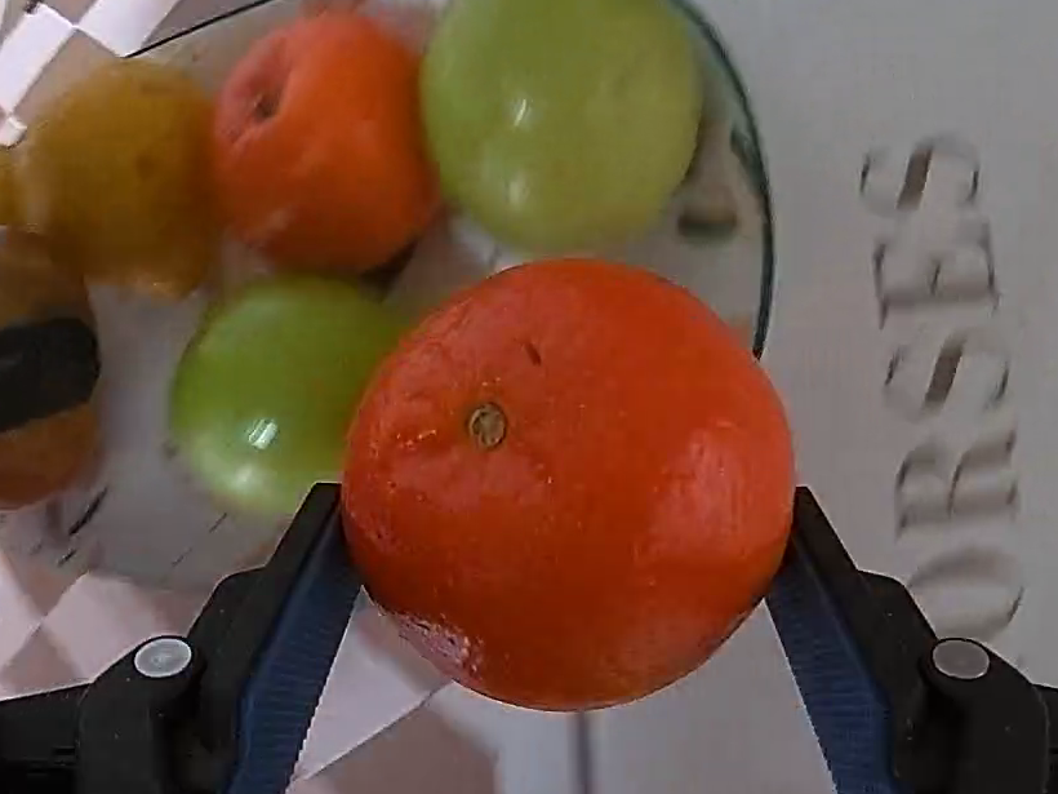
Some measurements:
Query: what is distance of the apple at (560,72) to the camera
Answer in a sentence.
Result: Looking through the camera, the apple at (560,72) is about 13.2 cm away.
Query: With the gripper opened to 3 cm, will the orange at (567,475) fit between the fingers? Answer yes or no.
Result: No
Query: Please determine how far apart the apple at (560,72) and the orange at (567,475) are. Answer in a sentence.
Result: Measured in 3D, the distance from the apple at (560,72) to the orange at (567,475) is 7.4 cm.
